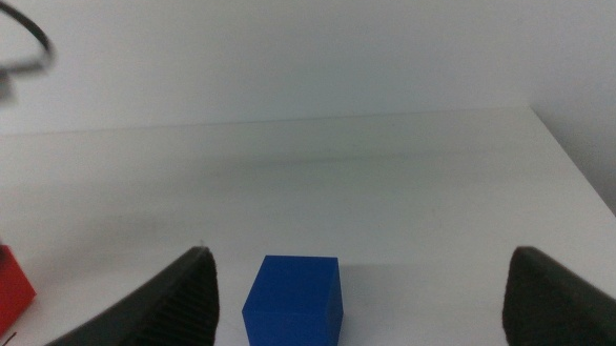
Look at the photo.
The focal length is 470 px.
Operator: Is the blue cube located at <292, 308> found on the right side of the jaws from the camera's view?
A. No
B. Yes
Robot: A
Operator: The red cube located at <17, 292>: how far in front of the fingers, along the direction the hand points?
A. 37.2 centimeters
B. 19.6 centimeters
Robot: B
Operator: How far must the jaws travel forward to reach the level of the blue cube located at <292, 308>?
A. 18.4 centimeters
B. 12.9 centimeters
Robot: B
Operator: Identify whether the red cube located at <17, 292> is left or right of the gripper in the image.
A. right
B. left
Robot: B
